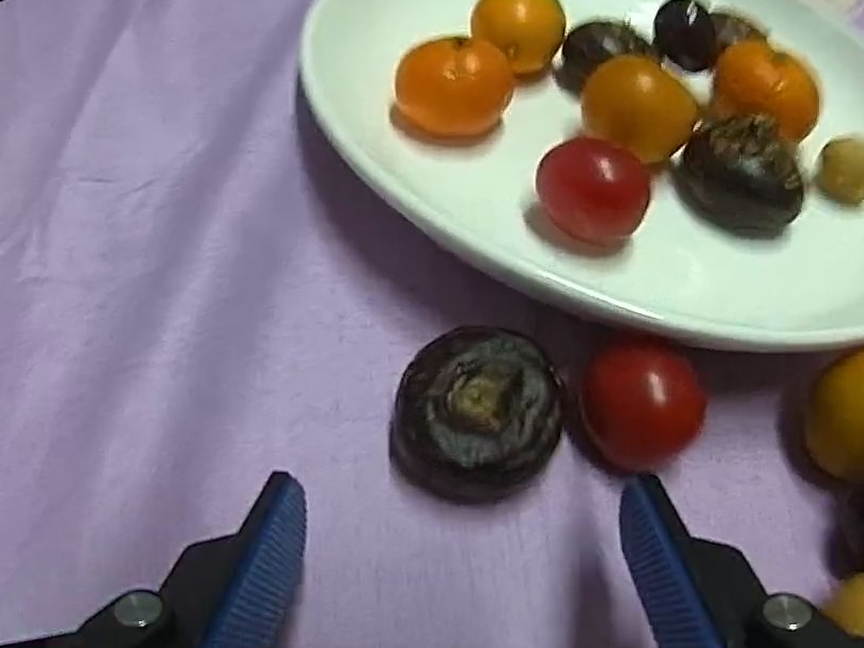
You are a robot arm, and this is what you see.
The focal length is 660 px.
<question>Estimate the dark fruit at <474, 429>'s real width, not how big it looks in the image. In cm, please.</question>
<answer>Maybe 3.7 cm.</answer>
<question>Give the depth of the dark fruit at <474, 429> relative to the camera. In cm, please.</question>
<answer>It's 13.9 cm away.</answer>
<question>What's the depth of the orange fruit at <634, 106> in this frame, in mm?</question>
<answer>189 mm, roughly.</answer>
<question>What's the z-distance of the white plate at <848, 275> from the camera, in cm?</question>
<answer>The depth is 19.2 cm.</answer>
